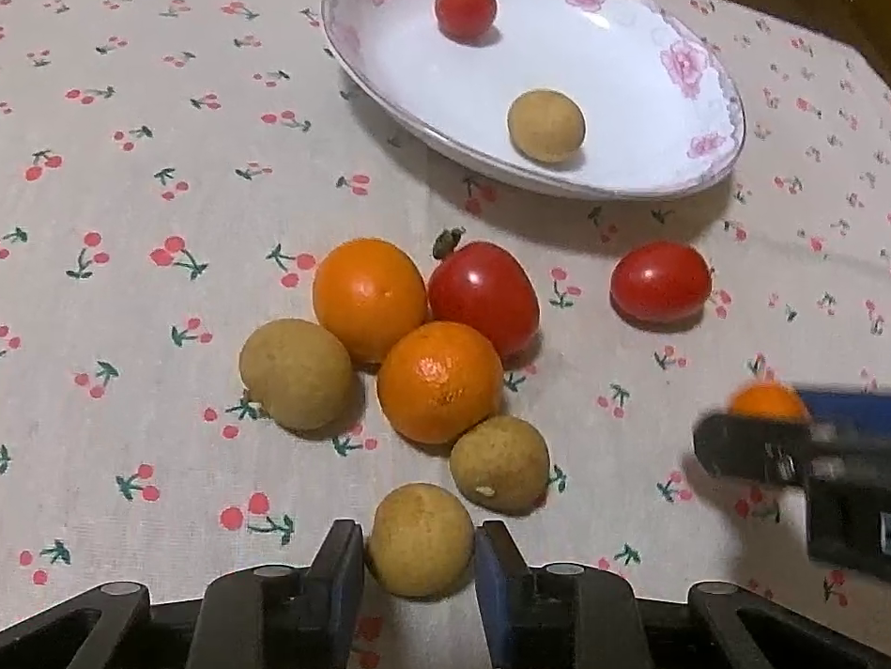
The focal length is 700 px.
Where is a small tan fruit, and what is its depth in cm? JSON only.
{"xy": [500, 462], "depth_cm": 18.3}
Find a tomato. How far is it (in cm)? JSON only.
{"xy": [662, 284], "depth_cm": 22.6}
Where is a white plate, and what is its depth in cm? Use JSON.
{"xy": [662, 110], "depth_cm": 29.6}
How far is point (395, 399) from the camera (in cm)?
18.7
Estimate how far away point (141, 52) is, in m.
0.263
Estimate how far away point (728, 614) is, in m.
0.087
